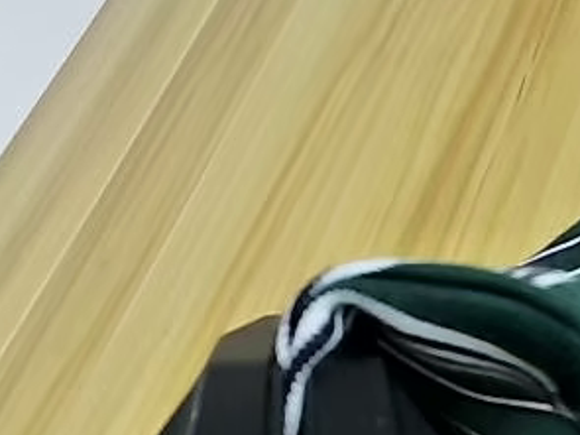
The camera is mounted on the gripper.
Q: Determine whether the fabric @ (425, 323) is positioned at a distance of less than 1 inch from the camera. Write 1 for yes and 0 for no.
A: 0
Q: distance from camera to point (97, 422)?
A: 15.0 inches
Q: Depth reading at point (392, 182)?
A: 14.1 inches
